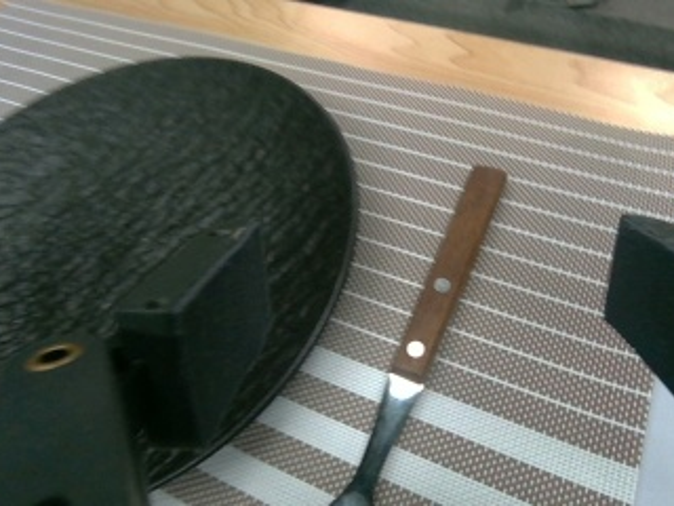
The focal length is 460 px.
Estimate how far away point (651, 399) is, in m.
0.16
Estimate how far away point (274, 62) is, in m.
0.27
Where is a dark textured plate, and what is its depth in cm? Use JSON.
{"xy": [177, 146], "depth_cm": 22.2}
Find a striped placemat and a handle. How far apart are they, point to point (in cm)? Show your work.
Striped placemat: pixel (525, 431), depth ~ 15.9 cm
Handle: pixel (458, 249), depth ~ 18.5 cm
Offset across the image ~ 6.7 cm
Depth offset = 18.5 - 15.9 = 2.6 cm
Total distance = sqrt(offset across the image**2 + depth offset**2) = sqrt(6.7**2 + 2.6**2) = 7.2 cm
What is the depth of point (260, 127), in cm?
21.5
